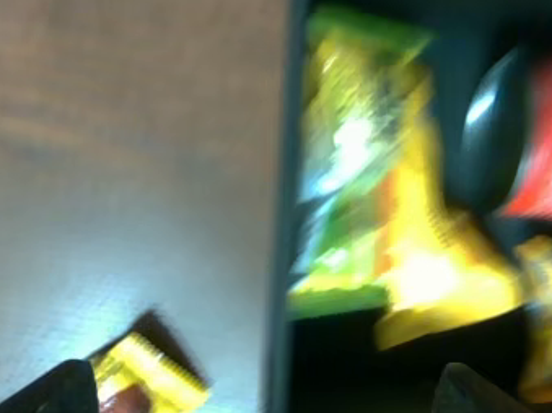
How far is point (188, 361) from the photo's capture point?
0.276 metres

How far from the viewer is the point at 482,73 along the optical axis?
0.853 ft

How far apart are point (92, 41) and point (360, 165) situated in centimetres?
14.9

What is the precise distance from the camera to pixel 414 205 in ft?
0.735

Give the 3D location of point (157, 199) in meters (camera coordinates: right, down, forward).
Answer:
(-0.061, -0.004, 0.268)

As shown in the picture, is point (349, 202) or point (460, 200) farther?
point (460, 200)

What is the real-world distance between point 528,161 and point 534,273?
74 mm

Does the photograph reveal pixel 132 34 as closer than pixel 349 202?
No

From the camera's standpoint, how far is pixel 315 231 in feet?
0.721

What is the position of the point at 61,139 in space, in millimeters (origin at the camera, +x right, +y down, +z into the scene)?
(-109, -34, 265)

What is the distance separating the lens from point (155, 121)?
10.41 inches

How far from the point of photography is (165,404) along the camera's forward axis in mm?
263

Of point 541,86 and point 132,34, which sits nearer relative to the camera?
point 541,86

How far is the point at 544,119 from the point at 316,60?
87 mm

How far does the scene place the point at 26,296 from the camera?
0.890 ft

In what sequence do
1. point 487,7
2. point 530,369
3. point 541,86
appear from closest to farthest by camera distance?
point 541,86
point 487,7
point 530,369

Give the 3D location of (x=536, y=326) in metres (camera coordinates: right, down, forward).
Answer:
(0.125, 0.057, 0.256)

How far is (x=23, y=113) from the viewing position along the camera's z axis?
263 millimetres

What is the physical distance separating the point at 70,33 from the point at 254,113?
3.95 inches

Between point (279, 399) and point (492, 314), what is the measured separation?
0.105 m

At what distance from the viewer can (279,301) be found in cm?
19.0

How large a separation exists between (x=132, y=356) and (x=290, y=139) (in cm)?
14.1

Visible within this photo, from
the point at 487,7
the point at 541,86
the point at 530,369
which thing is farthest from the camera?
the point at 530,369
